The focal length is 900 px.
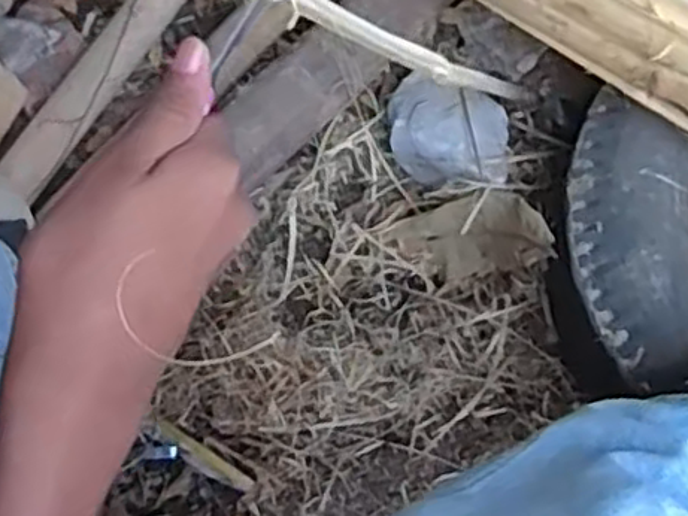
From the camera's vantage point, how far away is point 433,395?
85.3 cm

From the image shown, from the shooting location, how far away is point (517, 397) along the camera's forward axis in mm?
842

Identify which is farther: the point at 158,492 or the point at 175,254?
the point at 158,492

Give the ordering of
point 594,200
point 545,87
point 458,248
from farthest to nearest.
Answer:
point 545,87
point 458,248
point 594,200

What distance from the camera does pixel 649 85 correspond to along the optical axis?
2.494 ft

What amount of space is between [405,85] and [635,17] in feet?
0.781

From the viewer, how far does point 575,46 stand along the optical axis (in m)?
0.779

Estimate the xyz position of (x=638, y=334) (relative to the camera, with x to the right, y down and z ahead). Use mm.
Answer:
(233, 61, 721)

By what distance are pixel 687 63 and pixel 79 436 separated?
60.3 centimetres

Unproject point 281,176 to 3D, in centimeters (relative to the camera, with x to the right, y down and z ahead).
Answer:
(-6.3, -8.2, 90.9)

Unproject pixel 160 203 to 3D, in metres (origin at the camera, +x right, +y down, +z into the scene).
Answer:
(-0.064, -0.019, 0.313)

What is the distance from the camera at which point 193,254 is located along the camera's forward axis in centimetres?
33.0

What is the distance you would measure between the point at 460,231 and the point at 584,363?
0.168 metres

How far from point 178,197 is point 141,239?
0.020 metres

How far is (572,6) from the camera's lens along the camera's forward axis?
30.28 inches

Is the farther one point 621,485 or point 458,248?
point 458,248

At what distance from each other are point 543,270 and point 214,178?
1.961 ft

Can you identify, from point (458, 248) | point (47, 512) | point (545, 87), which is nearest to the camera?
point (47, 512)

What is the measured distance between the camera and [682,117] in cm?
76.4

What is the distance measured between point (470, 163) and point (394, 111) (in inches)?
3.59

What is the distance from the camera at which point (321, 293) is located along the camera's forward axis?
87.8 centimetres

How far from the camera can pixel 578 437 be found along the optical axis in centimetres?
58.0

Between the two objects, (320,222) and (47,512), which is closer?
(47,512)
